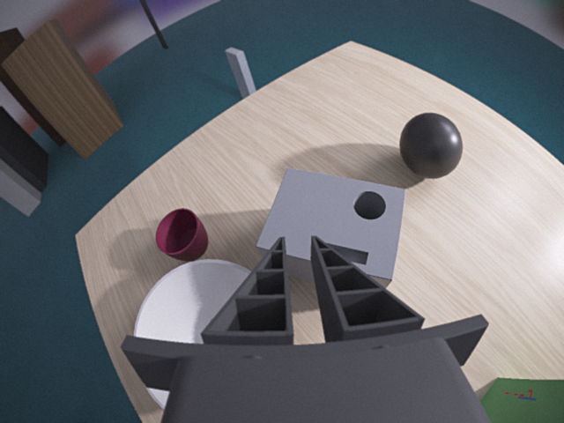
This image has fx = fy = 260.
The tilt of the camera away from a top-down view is 31°.
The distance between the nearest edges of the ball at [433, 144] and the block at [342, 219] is 5.1cm.
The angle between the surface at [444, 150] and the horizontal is 50°.
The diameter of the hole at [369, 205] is 2.4cm.
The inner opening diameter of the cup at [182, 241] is 4.5cm.
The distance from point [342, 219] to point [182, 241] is 17.2cm.
